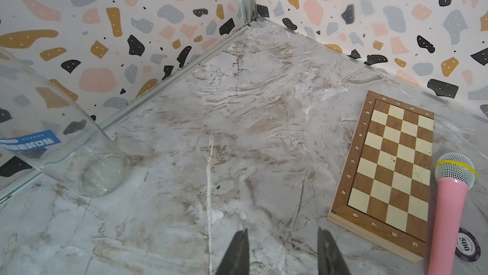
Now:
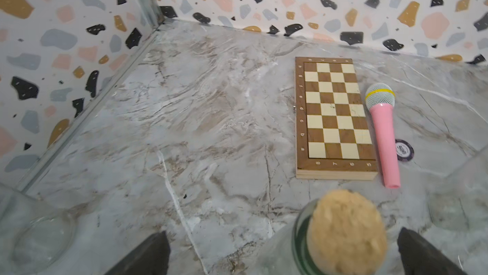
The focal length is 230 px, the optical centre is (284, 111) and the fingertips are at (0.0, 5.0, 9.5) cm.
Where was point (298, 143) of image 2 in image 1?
[341, 184]
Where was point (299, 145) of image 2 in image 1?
[341, 186]
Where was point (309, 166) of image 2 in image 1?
[344, 214]
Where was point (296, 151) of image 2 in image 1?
[336, 191]
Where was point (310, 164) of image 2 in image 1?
[346, 212]
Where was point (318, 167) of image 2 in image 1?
[353, 220]
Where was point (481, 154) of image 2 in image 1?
out of view
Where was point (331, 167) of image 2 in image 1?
[369, 227]
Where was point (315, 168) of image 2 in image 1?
[350, 219]
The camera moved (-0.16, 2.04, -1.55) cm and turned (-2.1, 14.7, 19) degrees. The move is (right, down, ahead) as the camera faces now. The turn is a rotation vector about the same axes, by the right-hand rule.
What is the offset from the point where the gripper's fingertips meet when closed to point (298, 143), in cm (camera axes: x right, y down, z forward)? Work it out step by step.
Match in image 1: (341, 184)
Lens distortion: small, but non-square pixels can throw off triangulation
Estimated depth ≈ 36.3 cm
Right of the camera ≈ 2.2 cm
Down from the camera ≈ 4.7 cm
From the fingertips = (right, down, depth) - fingertips = (2.2, 4.7, 36.3) - (0.0, 5.0, 9.5) = (2.2, -0.3, 26.8) cm
Between the fingers? no
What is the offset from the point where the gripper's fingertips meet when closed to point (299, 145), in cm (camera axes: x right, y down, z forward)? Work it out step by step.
Match in image 1: (341, 186)
Lens distortion: small, but non-square pixels can throw off triangulation
Estimated depth ≈ 36.1 cm
Right of the camera ≈ 2.4 cm
Down from the camera ≈ 5.0 cm
From the fingertips = (right, down, depth) - fingertips = (2.4, 5.0, 36.1) - (0.0, 5.0, 9.5) = (2.4, 0.0, 26.6) cm
Between the fingers? no
